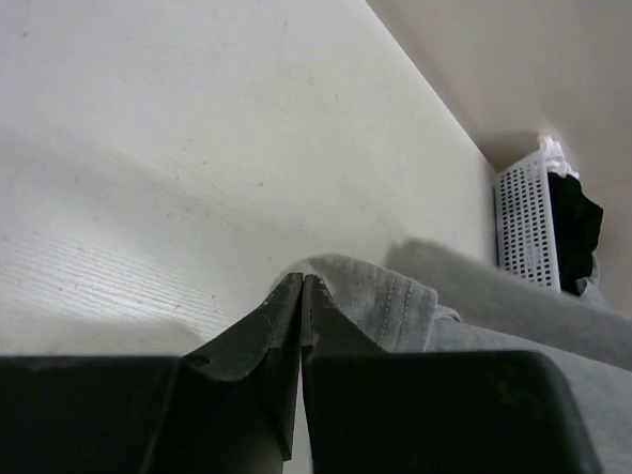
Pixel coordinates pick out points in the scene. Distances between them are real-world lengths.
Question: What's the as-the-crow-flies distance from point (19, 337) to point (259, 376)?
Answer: 0.207 meters

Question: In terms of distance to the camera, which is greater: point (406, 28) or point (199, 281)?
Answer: point (406, 28)

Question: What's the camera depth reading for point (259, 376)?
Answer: 0.061 meters

